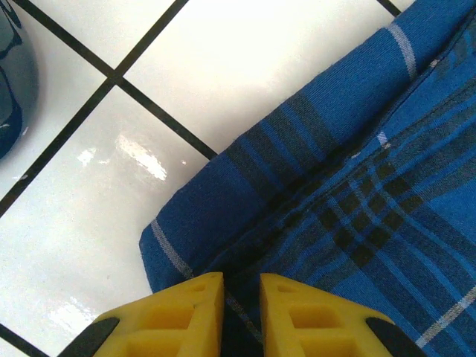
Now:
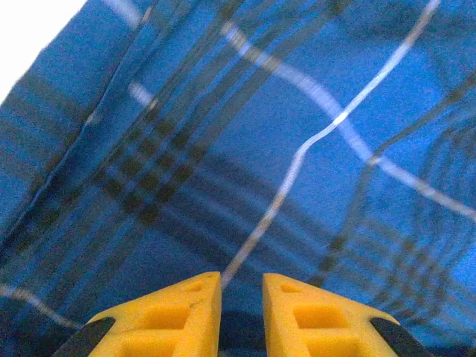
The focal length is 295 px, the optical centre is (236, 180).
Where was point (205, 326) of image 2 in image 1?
on the gripper
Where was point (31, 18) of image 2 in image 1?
[278, 38]
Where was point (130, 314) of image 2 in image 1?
on the gripper
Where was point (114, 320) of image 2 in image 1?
on the gripper
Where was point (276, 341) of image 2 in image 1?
on the gripper
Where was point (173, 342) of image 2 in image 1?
on the gripper
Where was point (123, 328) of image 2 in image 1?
on the gripper
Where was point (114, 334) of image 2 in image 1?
on the gripper
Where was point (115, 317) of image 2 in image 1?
on the gripper
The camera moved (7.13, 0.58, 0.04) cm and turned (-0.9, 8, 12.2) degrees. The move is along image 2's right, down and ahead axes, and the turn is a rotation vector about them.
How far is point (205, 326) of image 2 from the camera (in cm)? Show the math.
In image 1: it moves with the camera, so can't triangulate
Depth by eye ≈ 6.1 cm
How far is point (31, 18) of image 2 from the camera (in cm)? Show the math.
In image 1: (278, 38)
Lens distortion: small
Corrected for the turn = (278, 38) rotated by (0.9, -8, -12.2) degrees = (206, 31)
Shift in x = 206 - 31 = 175 px
Pixels from centre = 206 - 236 = -30 px
Depth = (focal length × move right - pixels from centre × move ahead) / shift = (295 × 7.13 - (-30) × 0.04) / 175 = (2103.35 - (-1.2)) / 175 = 2104.55 / 175 = 12.0 cm
